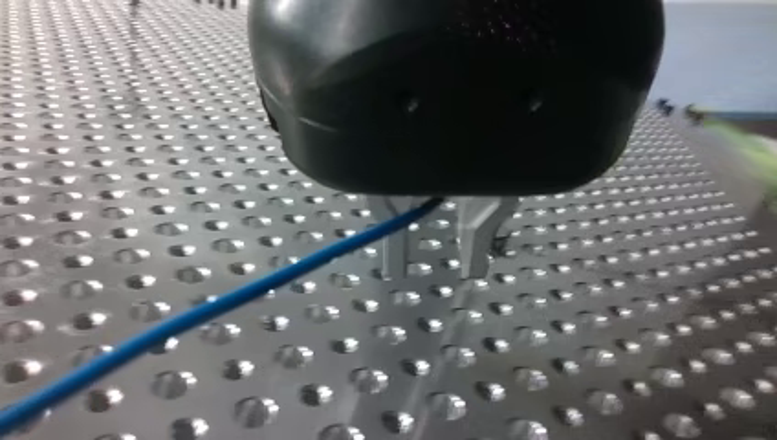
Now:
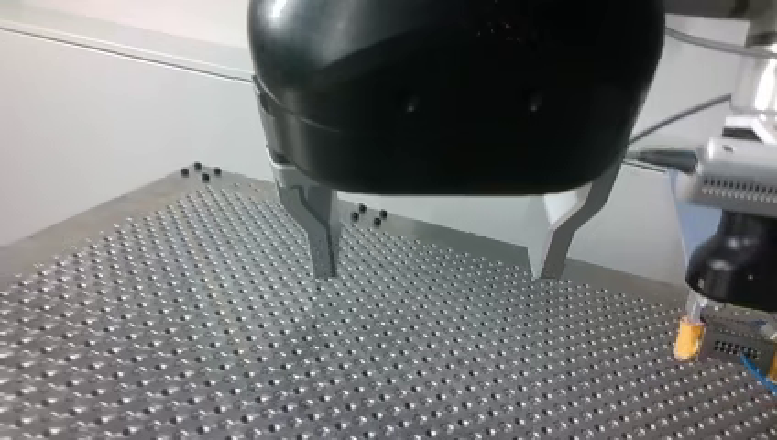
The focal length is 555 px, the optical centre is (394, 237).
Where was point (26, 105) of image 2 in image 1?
out of view
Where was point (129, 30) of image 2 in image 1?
out of view
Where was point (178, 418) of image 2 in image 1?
out of view
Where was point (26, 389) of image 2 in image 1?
out of view
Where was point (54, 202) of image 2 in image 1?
out of view
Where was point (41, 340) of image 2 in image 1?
out of view
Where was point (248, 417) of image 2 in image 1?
out of view
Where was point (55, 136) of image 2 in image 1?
out of view
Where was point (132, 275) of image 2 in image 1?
out of view
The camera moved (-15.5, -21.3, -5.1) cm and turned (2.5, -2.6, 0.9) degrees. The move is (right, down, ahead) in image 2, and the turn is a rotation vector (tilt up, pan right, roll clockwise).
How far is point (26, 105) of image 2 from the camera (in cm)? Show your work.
Match in image 1: out of view, so can't triangulate
Depth by eye ≈ 136.5 cm
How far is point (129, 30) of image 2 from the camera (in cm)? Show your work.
Match in image 1: out of view, so can't triangulate
Depth by eye ≈ 140.0 cm
